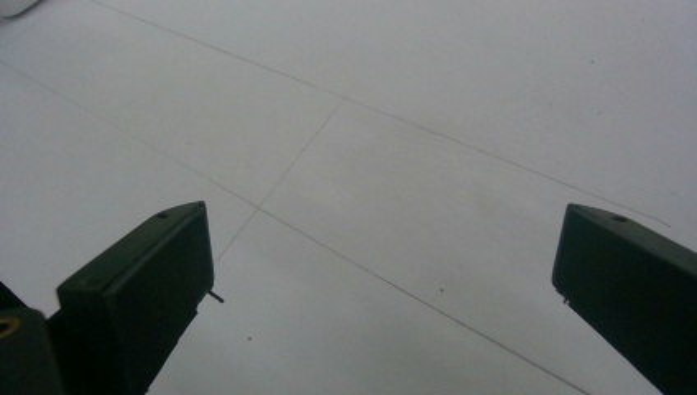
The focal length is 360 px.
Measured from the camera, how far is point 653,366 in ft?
0.23

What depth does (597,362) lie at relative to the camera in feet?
0.50

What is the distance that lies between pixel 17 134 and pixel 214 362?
23.3 cm

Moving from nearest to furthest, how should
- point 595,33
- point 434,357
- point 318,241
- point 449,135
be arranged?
point 434,357 < point 318,241 < point 449,135 < point 595,33

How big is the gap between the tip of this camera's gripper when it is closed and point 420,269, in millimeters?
79

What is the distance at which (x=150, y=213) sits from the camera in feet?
0.70

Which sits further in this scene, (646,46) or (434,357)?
(646,46)

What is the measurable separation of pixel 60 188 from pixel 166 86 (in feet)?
0.32

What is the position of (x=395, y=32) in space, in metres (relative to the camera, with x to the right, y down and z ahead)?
(0.035, -0.122, 0.264)

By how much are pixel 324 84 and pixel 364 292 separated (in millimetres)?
144

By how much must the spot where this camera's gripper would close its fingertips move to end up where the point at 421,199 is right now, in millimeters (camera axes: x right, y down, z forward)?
(32, -5, 85)

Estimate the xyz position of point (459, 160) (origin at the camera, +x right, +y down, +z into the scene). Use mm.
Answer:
(65, -21, 207)

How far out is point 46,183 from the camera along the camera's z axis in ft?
0.76

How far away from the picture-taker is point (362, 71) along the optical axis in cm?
24.8

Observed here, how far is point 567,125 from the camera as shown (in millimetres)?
210

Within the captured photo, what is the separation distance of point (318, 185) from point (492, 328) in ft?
0.38

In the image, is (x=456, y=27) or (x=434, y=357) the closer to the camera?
(x=434, y=357)

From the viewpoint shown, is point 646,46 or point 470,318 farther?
point 646,46

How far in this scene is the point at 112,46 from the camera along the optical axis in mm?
293

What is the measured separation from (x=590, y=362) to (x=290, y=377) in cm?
13.2

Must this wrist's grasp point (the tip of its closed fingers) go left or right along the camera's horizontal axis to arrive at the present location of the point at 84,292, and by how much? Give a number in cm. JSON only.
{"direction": "left", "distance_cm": 4.9}

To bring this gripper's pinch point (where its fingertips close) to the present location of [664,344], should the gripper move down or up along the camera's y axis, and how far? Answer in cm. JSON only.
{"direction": "down", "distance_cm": 2.1}

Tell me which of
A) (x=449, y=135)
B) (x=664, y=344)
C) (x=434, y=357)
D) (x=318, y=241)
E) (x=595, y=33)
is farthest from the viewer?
(x=595, y=33)

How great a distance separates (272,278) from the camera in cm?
18.6

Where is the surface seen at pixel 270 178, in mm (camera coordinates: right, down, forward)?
(-47, -11, 215)

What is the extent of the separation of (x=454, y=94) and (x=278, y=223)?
13.7 centimetres

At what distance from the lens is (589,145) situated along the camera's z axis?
0.663ft
